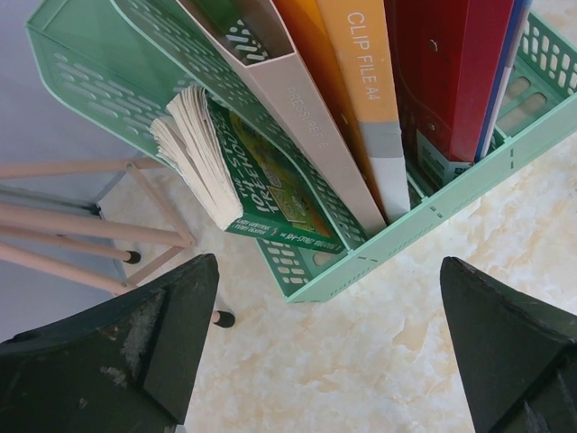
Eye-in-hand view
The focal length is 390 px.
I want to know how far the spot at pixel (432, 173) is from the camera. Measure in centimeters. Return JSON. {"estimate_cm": 36.2}
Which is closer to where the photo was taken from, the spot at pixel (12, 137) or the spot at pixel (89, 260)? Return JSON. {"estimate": "spot at pixel (12, 137)"}
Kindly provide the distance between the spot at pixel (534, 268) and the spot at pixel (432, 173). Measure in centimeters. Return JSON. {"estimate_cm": 13.0}
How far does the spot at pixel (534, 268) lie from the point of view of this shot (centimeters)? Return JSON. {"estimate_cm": 34.4}
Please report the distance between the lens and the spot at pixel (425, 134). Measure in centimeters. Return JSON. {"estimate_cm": 32.0}
